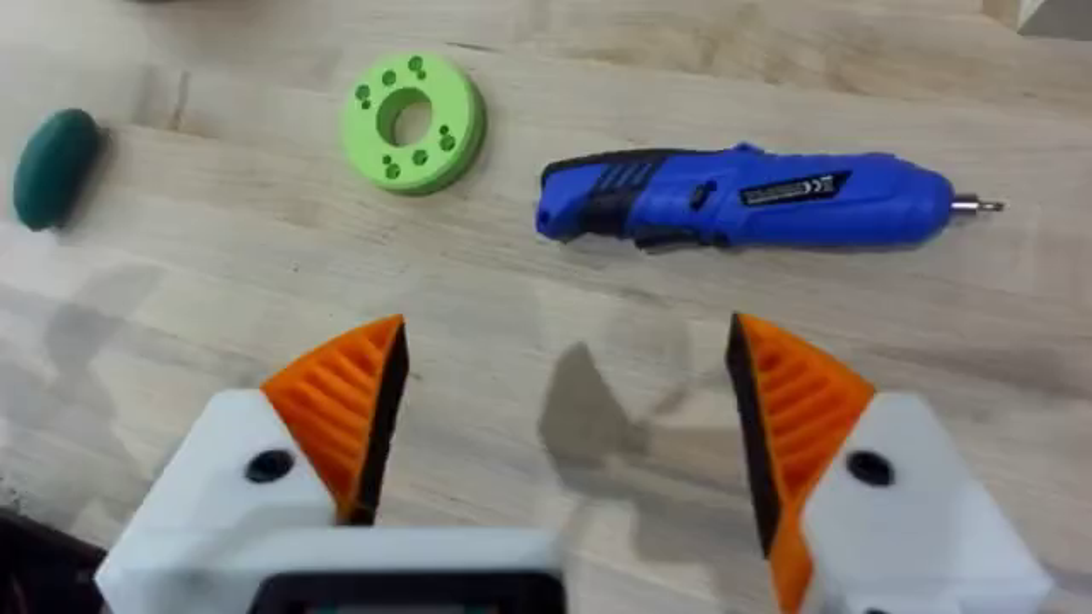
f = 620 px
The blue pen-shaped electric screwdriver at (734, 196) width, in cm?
~4.5 cm

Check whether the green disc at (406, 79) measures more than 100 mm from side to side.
no

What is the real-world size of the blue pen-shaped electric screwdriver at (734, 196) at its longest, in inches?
~7.8 in

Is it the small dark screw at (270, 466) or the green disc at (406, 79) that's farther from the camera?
the green disc

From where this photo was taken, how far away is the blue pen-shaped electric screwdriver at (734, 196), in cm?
~30.6 cm

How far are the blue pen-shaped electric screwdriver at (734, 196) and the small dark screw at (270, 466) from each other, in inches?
~9.4 in

